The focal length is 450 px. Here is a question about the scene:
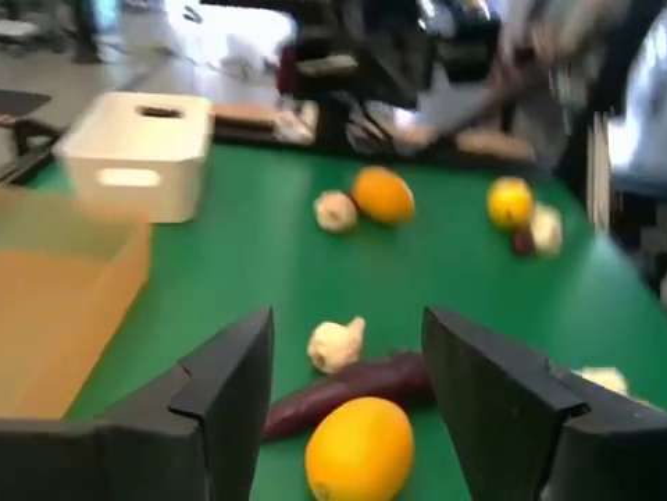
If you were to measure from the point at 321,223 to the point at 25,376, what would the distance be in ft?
1.034

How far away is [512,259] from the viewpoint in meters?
0.518

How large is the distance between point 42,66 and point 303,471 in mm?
4426

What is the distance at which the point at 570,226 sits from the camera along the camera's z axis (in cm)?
59.8

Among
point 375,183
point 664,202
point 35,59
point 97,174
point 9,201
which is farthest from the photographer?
point 35,59

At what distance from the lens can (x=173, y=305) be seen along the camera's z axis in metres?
0.395

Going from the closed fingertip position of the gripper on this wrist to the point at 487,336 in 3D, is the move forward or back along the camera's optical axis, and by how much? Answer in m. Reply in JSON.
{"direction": "back", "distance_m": 0.021}

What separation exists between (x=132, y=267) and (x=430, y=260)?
303 mm

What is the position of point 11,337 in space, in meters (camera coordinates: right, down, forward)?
(-0.256, 0.069, 0.340)

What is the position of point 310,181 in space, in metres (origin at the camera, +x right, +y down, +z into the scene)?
(-0.032, -0.093, 0.613)

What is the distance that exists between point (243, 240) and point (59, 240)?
0.593 ft

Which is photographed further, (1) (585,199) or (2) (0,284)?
(1) (585,199)

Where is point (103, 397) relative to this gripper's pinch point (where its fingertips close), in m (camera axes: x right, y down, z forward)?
(-0.169, 0.085, 0.202)

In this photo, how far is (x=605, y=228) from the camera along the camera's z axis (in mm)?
603

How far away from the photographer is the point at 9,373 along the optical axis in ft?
1.030

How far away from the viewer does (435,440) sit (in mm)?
321

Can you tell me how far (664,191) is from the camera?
2.337ft

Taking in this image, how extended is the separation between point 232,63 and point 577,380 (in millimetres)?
3967

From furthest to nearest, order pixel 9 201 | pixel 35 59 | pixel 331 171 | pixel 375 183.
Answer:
pixel 35 59
pixel 331 171
pixel 375 183
pixel 9 201

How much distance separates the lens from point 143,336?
0.362 m

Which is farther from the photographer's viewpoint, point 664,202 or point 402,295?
point 664,202

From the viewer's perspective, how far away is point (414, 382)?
321 millimetres

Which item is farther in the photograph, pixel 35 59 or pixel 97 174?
pixel 35 59

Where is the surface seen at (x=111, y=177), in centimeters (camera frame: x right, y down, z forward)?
(-22.8, -7.5, 45.0)

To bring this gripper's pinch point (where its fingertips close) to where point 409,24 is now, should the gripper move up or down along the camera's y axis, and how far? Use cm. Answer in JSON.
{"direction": "up", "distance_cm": 22.1}

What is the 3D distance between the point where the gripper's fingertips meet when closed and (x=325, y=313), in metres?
0.304

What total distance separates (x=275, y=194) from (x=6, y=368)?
0.349 metres
